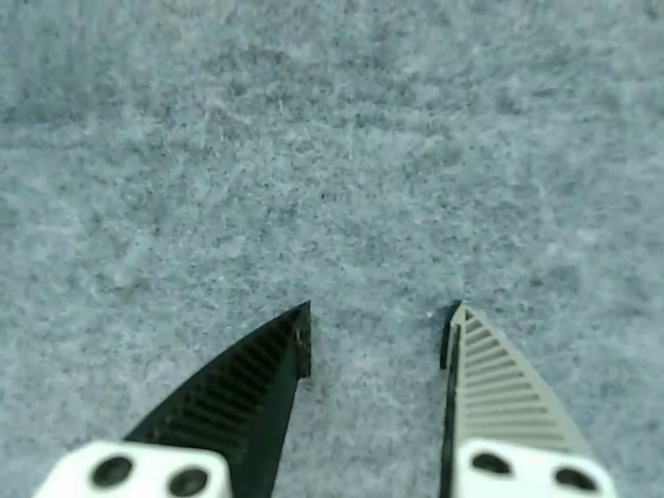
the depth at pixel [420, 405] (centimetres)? 12.4 centimetres
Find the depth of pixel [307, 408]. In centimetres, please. 12.7 centimetres
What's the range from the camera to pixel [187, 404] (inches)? 3.4 inches
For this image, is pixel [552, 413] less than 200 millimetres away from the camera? yes
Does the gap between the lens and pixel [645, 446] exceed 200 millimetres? no
